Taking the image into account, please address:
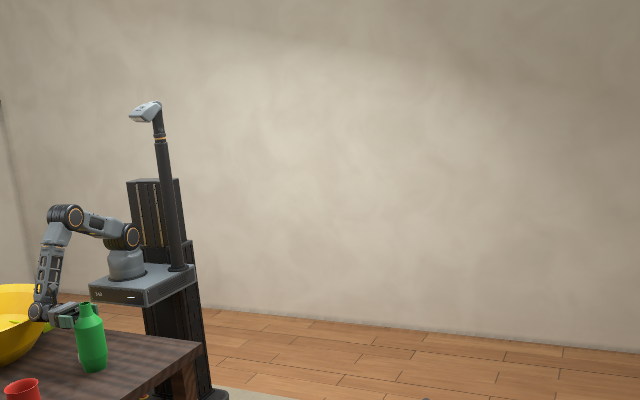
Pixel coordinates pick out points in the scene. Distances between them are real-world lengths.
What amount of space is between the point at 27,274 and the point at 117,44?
2356 mm

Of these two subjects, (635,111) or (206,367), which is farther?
(635,111)

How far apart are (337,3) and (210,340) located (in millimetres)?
2325

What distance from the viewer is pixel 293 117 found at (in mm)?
3876

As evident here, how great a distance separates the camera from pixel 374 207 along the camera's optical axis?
3.757m

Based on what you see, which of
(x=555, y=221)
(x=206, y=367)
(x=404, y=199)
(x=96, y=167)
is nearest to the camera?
(x=206, y=367)

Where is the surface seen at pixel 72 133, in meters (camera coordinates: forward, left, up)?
(4.793, 2.016, 0.542)

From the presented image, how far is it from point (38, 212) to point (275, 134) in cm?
255.4

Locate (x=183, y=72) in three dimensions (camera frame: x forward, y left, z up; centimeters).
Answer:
(418.6, 97.1, 90.7)

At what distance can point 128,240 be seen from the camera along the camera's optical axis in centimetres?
235.5

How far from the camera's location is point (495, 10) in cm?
319.9

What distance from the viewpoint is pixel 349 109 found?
3.691m

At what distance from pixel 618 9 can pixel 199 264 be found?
10.541 ft

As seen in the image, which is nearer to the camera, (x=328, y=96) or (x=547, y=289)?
(x=547, y=289)

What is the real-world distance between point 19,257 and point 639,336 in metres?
4.888

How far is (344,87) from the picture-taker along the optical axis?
367.5 cm

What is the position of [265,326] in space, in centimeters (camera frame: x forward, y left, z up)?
(409.5, 37.9, -88.0)

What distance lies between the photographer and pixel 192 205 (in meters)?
4.404

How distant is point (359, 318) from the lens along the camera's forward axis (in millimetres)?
3977

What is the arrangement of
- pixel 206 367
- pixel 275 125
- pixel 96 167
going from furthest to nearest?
pixel 96 167
pixel 275 125
pixel 206 367

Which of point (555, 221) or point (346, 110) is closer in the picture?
point (555, 221)

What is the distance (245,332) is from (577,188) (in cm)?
229.4

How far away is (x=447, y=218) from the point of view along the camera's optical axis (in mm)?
3561
